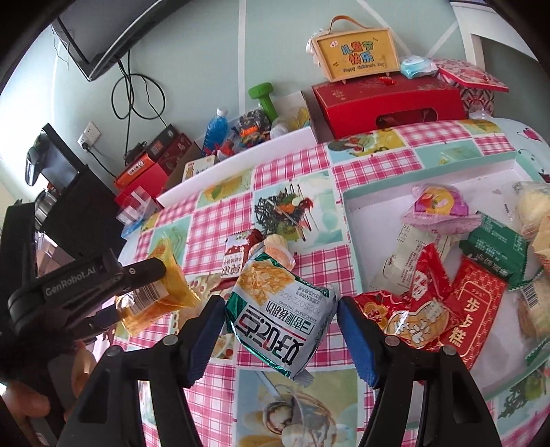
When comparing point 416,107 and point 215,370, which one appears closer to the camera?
point 215,370

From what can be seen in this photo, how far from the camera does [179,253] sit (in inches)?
13.07

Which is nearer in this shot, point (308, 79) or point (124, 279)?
point (124, 279)

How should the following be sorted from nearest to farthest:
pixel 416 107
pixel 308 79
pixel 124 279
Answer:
pixel 124 279
pixel 416 107
pixel 308 79

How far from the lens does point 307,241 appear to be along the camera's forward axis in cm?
24.4

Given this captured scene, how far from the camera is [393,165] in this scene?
23.7 centimetres

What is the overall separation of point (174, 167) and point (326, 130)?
1.502 feet

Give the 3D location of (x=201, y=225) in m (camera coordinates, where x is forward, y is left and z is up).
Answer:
(0.339, 0.130, 0.029)

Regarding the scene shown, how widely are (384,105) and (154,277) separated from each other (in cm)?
45.8

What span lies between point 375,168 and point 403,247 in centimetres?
13.3

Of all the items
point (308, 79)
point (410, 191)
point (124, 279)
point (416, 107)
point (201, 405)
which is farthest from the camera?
point (308, 79)

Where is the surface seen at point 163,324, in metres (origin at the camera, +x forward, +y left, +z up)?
(0.261, 0.171, -0.121)

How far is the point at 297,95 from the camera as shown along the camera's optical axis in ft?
1.695

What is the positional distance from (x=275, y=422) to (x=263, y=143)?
1.343ft

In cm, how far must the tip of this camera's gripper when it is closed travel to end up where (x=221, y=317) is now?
3.9

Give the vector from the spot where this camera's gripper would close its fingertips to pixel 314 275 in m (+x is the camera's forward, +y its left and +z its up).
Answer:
(0.085, -0.036, 0.002)

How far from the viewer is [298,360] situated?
9.6 centimetres

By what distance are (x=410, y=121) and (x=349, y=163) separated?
223 mm

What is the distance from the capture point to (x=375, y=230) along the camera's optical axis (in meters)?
0.208

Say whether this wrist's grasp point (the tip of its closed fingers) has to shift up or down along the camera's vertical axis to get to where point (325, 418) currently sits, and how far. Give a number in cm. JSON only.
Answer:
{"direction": "down", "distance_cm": 11.0}

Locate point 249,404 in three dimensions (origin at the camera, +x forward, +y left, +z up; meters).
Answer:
(0.159, 0.029, -0.157)

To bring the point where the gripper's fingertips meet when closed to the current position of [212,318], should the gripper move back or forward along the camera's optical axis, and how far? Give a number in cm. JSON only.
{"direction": "back", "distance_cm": 3.5}

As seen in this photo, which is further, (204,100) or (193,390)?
(204,100)

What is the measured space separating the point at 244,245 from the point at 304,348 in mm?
163

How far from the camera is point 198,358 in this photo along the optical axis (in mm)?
72

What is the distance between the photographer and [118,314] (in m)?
0.157

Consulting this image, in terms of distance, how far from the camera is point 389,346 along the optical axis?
6.7cm
